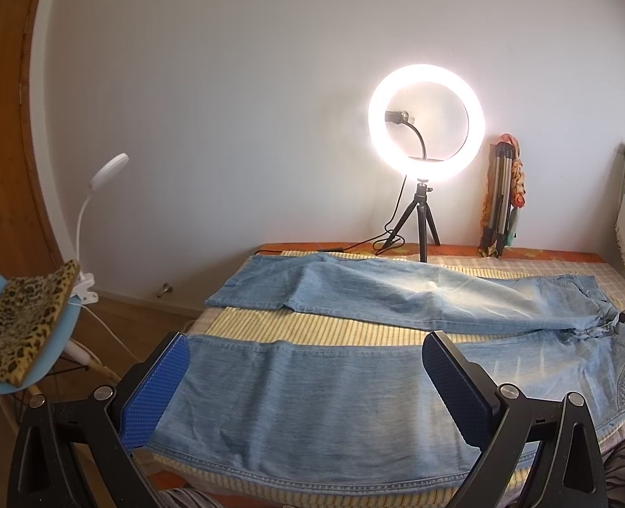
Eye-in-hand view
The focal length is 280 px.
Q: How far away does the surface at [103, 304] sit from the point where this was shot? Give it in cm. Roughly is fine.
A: 107 cm
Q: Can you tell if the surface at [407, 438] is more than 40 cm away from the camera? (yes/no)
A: no
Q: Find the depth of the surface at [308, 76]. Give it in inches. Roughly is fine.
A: 23 in
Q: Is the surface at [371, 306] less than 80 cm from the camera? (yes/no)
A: yes
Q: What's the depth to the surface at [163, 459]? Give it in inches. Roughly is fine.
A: 9 in
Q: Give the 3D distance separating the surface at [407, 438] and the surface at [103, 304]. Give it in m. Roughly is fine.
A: 1.40 m
